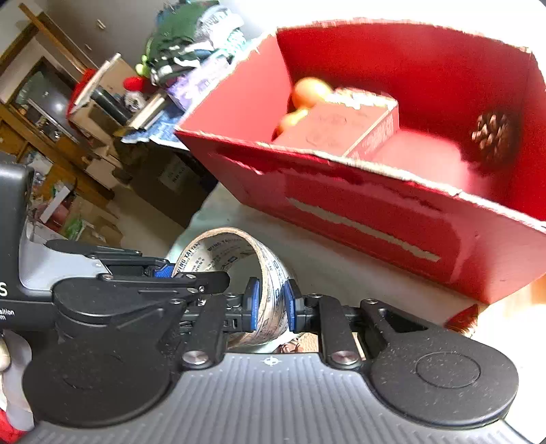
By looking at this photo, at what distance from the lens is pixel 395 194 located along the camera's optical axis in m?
0.106

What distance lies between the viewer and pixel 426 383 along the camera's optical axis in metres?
0.041

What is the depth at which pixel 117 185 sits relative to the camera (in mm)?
2219

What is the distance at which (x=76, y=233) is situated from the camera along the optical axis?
1446 mm

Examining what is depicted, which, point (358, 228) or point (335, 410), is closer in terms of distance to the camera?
point (335, 410)

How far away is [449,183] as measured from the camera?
20.0 cm

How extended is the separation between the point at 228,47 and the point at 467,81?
599 millimetres

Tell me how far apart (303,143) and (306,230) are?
8.4cm

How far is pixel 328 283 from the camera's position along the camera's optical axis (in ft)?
0.694

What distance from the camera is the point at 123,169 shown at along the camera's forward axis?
1079mm

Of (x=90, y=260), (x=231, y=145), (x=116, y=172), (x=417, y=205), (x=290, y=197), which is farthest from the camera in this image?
(x=116, y=172)

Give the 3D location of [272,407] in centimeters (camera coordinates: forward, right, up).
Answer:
(4.1, 0.0, -3.7)

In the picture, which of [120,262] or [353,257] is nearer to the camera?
[120,262]

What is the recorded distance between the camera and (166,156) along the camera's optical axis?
115.8 cm

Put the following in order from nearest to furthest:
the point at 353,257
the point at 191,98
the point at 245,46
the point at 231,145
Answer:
the point at 231,145 → the point at 353,257 → the point at 191,98 → the point at 245,46

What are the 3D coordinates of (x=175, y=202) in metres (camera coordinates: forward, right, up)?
(1.325, -0.530, 0.105)

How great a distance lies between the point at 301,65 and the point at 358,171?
24.2 cm

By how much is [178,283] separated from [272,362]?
0.268ft

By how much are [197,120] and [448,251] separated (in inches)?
8.68

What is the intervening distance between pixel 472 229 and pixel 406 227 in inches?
1.58

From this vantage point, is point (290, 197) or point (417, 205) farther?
point (290, 197)

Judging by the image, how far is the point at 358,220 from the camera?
0.507 ft

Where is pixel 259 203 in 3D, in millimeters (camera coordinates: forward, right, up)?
(248, -12, 18)
